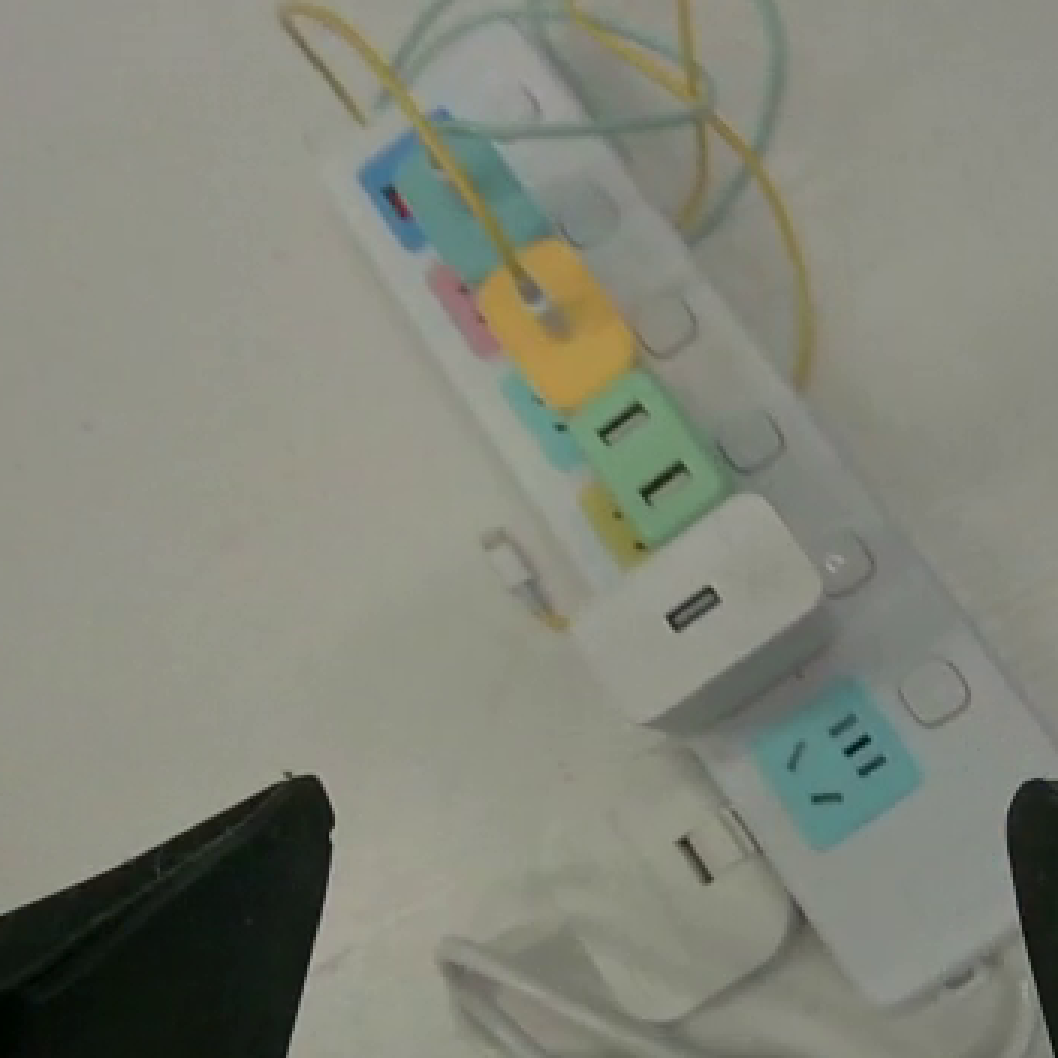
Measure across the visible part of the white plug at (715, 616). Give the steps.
True size ≈ 5.3 cm
Edges: (609, 691), (804, 555)
Size in pixels = √((804 - 609)² + (691 - 555)²) = 238 px
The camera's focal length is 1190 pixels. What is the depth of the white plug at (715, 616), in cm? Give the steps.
Depth = focal length × true size / size in pixels = 1190 × 5.3 / 238 = 26.5 cm
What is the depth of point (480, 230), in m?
0.301
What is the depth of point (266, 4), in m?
0.423
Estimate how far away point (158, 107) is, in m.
0.428
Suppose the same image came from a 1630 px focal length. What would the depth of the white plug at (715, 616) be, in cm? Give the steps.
Depth = focal length × true size / size in pixels = 1630 × 5.3 / 238 = 36.3 cm
